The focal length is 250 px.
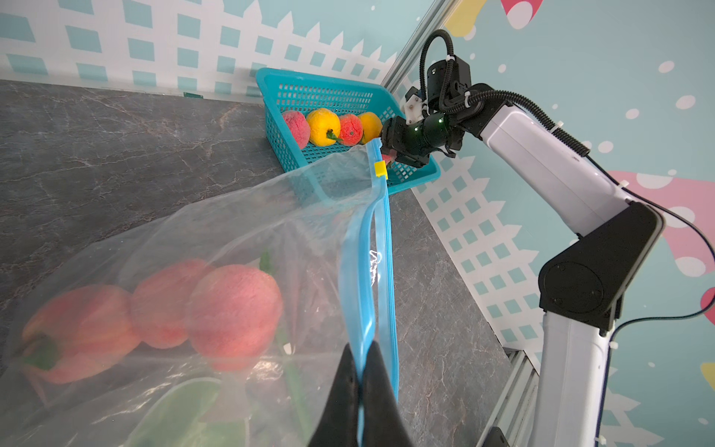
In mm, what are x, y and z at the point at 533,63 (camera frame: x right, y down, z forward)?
(345, -286, 499)

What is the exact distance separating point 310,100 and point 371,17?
0.222 metres

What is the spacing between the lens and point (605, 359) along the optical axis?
0.889ft

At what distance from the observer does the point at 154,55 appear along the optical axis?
0.396m

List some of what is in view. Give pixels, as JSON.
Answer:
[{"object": "zip-top bag", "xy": [217, 217]}]

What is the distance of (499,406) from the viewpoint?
0.490 metres

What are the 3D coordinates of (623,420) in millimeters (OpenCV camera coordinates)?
(518, 378, 492)

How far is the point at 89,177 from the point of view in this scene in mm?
303

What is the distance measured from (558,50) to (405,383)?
2.049 feet

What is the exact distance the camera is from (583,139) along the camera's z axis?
463mm

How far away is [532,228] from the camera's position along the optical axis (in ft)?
1.790

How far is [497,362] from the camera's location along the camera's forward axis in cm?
54.2

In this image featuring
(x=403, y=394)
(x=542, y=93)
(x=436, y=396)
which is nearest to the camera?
(x=403, y=394)

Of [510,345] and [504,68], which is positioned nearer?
[504,68]

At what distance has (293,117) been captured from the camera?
44.8cm

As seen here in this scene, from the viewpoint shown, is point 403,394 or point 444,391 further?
point 444,391

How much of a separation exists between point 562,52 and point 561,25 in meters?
0.045

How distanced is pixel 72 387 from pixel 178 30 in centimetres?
44.5
